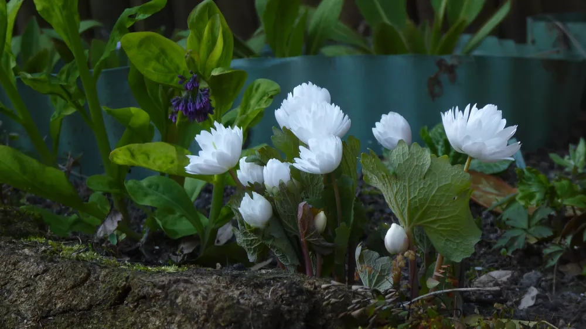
Query: Longest visible extent of the green leaf @ (427,197)? I need it in centimeters.
Result: Best guess, 9.4 centimetres.
Query: From the camera's point of view, is the green leaf @ (427,197) or the flower stem @ (93,105) farther away?
Result: Farther: the flower stem
Query: Ignore everything else; how wide is the clump of flowers @ (191,100)? I need it in centimeters.
Result: I'd say 3.7 centimetres.
Query: which one closer to camera, the clump of flowers @ (191,100) or the white bloodroot flower @ (480,133)?
Result: The white bloodroot flower is nearer the lens.
Query: distance from camera to the twig on ground @ (450,291)? I need it in centimeters.
Result: It's roughly 57.4 centimetres from the lens.
Query: width of the flower stem @ (93,105)? I need it in centimeters.
Result: Roughly 1.0 centimetres.
